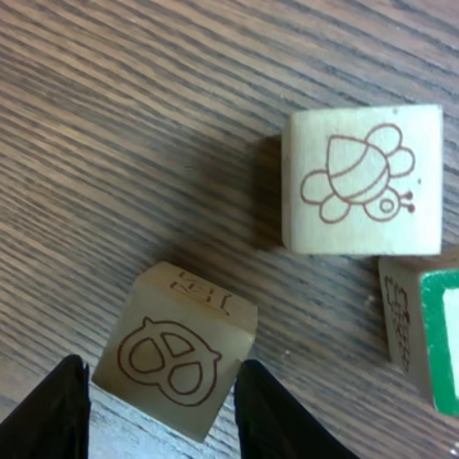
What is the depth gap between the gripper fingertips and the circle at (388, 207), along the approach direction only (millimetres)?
5 mm
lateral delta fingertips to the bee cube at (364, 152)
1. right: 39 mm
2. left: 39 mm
1
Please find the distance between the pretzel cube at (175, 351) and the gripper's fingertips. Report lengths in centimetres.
1.0 cm
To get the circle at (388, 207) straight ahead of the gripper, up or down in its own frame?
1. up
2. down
1
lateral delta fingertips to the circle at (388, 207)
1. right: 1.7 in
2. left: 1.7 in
1
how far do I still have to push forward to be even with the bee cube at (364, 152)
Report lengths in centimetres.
1.0 cm
